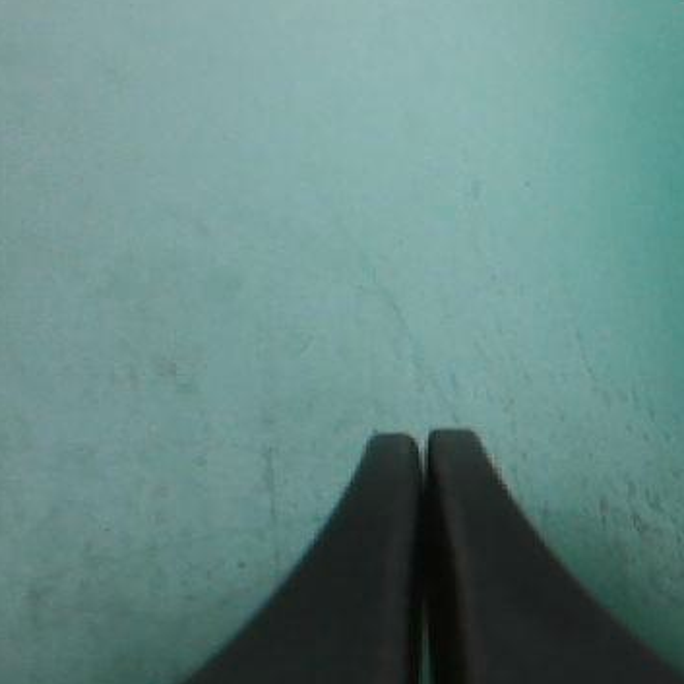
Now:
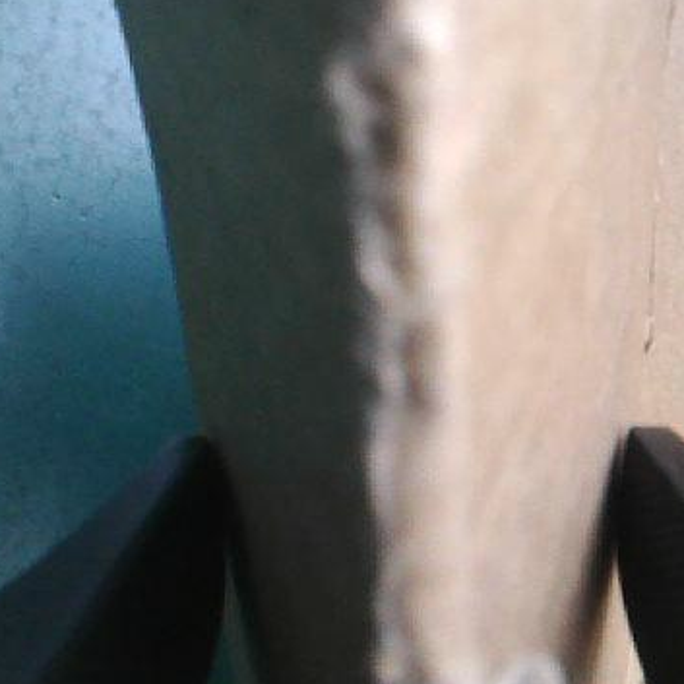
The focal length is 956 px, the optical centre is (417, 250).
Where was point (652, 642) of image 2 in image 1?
on the gripper
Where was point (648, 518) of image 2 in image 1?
on the gripper
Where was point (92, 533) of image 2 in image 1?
on the gripper
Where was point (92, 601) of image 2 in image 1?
on the gripper
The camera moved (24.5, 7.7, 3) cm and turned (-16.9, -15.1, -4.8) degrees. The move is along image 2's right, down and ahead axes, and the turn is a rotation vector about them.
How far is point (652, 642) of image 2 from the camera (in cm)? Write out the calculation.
In image 1: it moves with the camera, so can't triangulate
Depth ≈ 10.6 cm
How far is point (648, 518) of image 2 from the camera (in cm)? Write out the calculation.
In image 1: it moves with the camera, so can't triangulate
Depth ≈ 10.6 cm
